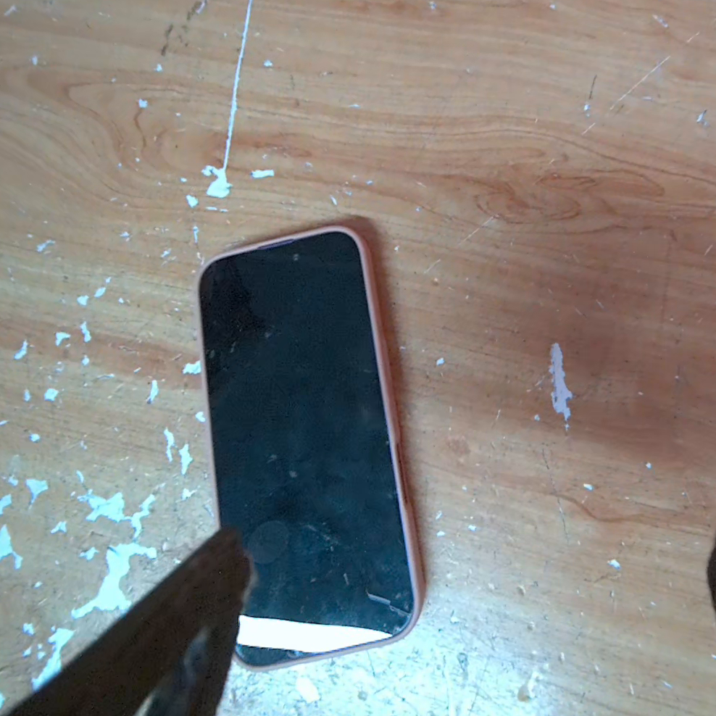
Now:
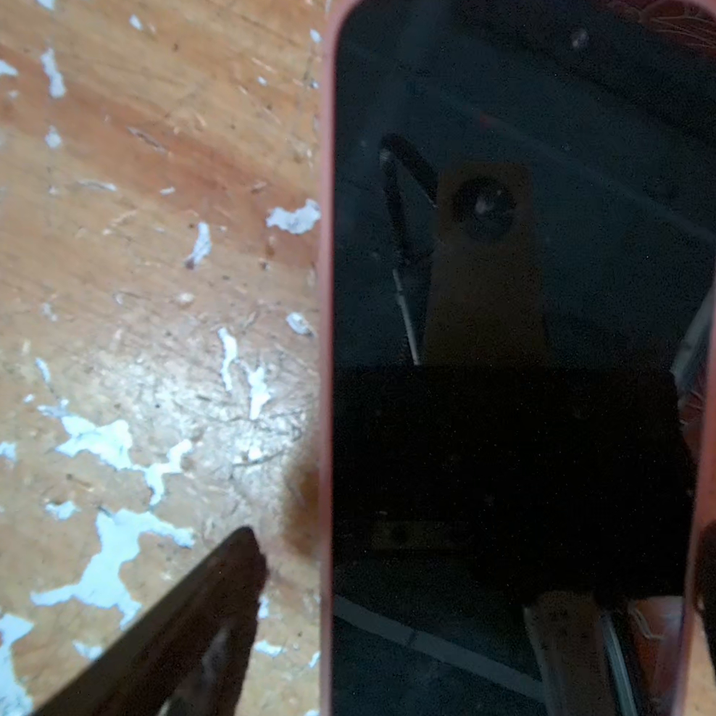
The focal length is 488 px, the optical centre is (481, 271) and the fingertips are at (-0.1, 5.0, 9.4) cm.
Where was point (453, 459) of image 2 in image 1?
[276, 461]
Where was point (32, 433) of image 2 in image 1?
[74, 512]
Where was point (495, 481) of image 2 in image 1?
[298, 467]
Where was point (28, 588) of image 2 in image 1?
[70, 608]
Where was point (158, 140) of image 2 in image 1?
[132, 348]
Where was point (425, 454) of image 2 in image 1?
[262, 463]
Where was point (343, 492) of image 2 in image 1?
[224, 499]
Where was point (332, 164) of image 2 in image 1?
[202, 336]
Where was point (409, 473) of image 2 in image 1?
[256, 475]
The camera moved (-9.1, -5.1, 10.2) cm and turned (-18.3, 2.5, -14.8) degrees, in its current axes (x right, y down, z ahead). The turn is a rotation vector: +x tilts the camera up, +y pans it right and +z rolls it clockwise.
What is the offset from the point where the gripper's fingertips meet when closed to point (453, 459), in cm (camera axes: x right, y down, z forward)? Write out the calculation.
In image 1: (276, 461)
Lens distortion: small
Corrected for the turn = (276, 461) rotated by (18.3, -2.5, 14.8) degrees = (241, 242)
Disparity in y = 242 − 459 = -217 px
Pixels from centre = 242 − 271 = -29 px
Depth = (focal length × move down − pixels from centre × move ahead) / disparity = (488 × (-5.1) − (-29) × 10.2) / (-217) = (-2488.8 − (-295.8)) / (-217) = -2193 / (-217) = 10.1 cm
Right of the camera ≈ -0.6 cm
Down from the camera ≈ 3.7 cm
From the fingertips = (right, down, depth) − fingertips = (-0.6, 3.7, 10.1) − (-0.1, 5.0, 9.4) = (-0.5, -1.3, 0.7) cm
Would closing now pinch that exact spot? maybe
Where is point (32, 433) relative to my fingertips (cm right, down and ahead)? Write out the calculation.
In image 1: (74, 512)
Lens distortion: small
Corrected for the turn = (74, 512) rotated by (18.3, -2.5, 14.8) degrees = (38, 239)
Disparity in y = 239 − 433 = -194 px
Pixels from centre = 239 − 271 = -32 px
Depth = (focal length × move down − pixels from centre × move ahead) / disparity = (488 × (-5.1) − (-32) × 10.2) / (-194) = (-2488.8 − (-326.4)) / (-194) = -2162.4 / (-194) = 11.1 cm
Right of the camera ≈ -10.2 cm
Down from the camera ≈ 3.5 cm
From the fingertips = (right, down, depth) − fingertips = (-10.2, 3.5, 11.1) − (-0.1, 5.0, 9.4) = (-10.1, -1.5, 1.7) cm
Would closing now pinch that exact spot? no
